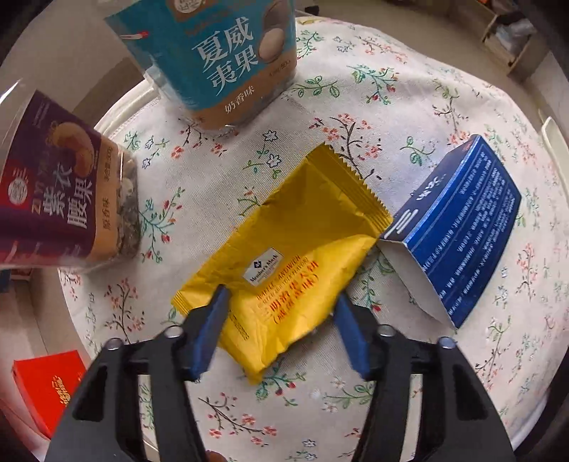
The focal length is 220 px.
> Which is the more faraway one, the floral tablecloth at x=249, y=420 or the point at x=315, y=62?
The point at x=315, y=62 sits farther back.
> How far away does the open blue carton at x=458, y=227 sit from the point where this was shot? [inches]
3.1 in from the camera.
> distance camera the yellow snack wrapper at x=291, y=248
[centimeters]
Estimated at 11.1 cm.
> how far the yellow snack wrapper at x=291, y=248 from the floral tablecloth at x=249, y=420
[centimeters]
It comes to 12.3 cm.
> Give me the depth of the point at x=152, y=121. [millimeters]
Estimated at 149 mm.
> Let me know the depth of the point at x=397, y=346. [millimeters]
It's roughly 64 mm from the lens.
